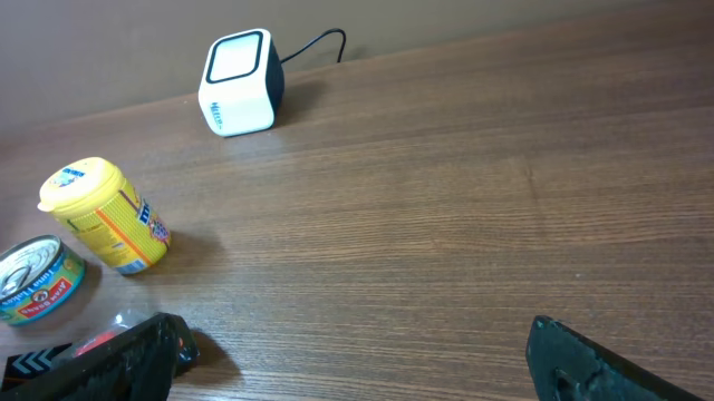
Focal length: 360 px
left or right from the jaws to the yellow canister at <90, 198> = left
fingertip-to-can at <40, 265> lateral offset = 265 mm to the left
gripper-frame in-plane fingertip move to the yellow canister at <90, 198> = 194 mm to the left and 38 mm down
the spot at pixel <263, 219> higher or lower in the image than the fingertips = higher
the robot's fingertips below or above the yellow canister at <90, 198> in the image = below
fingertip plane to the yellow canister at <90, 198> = 166 mm
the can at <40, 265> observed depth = 302 mm
